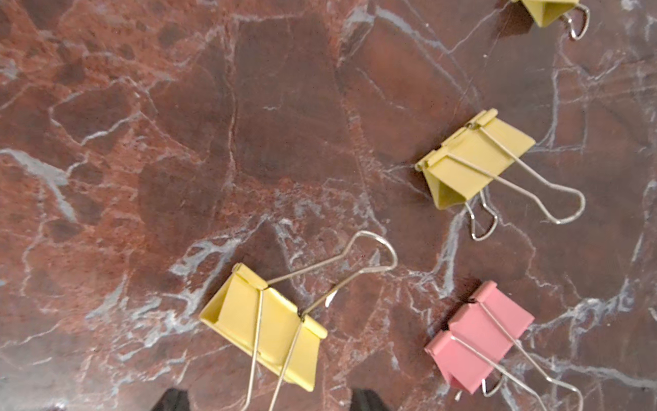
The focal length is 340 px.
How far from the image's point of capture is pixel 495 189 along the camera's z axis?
0.693ft

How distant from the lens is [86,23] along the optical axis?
0.107m

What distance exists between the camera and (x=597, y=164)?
9.97 inches

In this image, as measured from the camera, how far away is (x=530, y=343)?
0.235 meters

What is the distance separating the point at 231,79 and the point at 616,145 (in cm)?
25.7

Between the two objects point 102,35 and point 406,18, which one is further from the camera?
point 406,18

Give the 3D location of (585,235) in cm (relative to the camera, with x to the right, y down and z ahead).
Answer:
(16.1, 1.8, 25.4)

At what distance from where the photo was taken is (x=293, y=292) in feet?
0.504

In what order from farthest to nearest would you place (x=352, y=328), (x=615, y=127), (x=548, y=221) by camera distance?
(x=615, y=127), (x=548, y=221), (x=352, y=328)

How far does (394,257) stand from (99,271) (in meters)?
0.133

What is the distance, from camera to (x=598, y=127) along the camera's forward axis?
0.251m

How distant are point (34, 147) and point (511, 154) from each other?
7.90 inches

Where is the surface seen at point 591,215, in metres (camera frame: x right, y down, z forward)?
(0.164, 0.006, 0.254)

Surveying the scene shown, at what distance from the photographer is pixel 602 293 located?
10.49 inches

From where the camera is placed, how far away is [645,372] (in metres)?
0.300

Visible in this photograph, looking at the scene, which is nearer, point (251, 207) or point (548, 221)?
point (251, 207)

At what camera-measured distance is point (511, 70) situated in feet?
0.689

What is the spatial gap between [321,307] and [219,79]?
0.340ft

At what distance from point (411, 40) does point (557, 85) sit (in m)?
0.108

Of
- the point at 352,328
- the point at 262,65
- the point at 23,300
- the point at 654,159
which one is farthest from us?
the point at 654,159

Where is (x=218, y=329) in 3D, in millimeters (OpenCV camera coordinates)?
(-43, 44, 126)

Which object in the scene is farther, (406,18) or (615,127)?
(615,127)

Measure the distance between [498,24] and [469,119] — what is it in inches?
2.01
